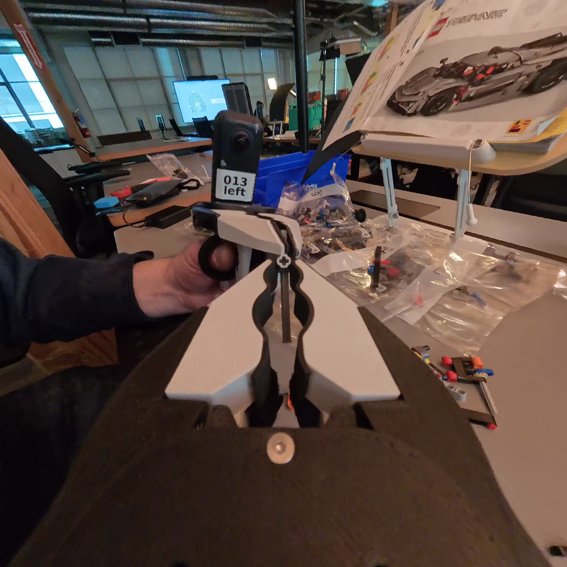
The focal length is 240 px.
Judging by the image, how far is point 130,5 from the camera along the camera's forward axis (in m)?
3.950

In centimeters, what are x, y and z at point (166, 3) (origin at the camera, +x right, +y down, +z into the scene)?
(-196.5, -469.7, 399.3)

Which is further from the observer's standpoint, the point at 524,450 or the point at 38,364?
the point at 38,364

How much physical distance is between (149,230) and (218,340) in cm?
67.2

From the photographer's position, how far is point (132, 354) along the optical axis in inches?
10.77

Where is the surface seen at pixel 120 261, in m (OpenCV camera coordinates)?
(-0.205, -0.028, 0.298)

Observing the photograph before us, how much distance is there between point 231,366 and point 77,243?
1.497 m

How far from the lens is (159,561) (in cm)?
3.6

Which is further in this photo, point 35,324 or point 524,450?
point 35,324

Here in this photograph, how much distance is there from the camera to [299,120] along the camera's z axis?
3.612ft

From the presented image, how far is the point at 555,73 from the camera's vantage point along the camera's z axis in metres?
0.249

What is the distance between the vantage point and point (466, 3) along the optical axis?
1.123 feet

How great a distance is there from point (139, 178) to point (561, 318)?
1420 millimetres

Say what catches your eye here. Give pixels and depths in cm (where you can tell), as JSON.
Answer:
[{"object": "tabletop", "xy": [399, 334]}, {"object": "dark axle", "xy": [285, 306], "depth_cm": 13.3}]

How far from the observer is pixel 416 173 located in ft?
6.851

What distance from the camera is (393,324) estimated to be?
300 mm

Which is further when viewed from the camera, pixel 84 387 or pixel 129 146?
pixel 129 146

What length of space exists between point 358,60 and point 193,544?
7.992 feet
